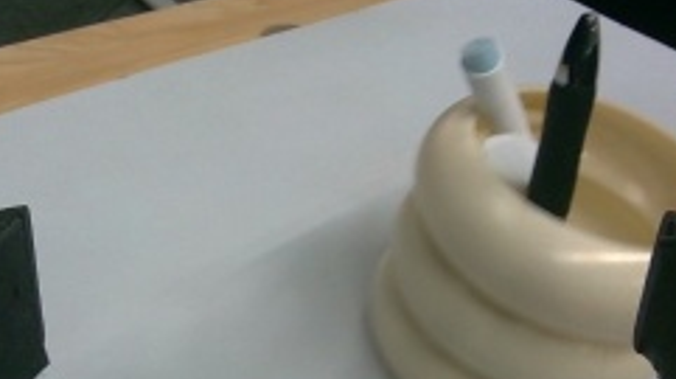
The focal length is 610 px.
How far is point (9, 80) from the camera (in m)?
0.378
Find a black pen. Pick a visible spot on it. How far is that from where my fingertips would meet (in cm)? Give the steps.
Where the fingertips would meet: at (332, 248), depth ≈ 11.4 cm
Black pen: at (576, 80), depth ≈ 14.9 cm
Forward = object depth − fingertip depth = 14.9 − 11.4 = 3.5 cm
Right of the fingertips ≈ 6.3 cm
Down from the fingertips ≈ -3.9 cm
Distance = √(forward² + right² + down²) = √(3.5² + 6.3² + (-3.9)²) = 8.2 cm
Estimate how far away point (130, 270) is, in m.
0.257
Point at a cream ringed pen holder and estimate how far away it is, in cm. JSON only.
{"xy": [509, 284], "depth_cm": 17.5}
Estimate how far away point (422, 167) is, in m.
0.197
